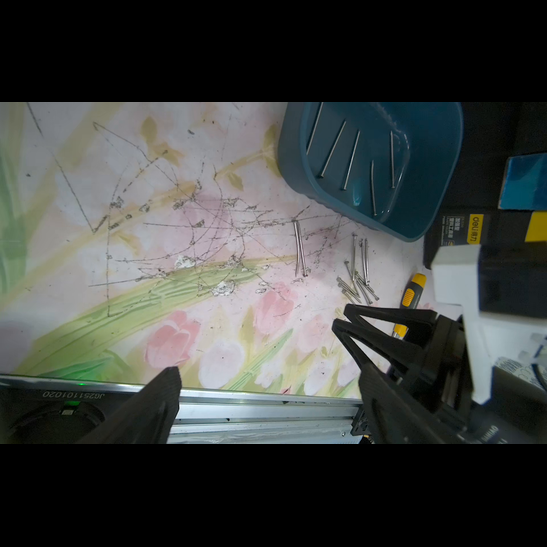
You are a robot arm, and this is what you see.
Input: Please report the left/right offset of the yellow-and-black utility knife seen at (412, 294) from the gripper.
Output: 29.3 centimetres to the right, more or less.
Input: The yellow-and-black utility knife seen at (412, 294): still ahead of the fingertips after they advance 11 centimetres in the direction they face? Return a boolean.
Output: True
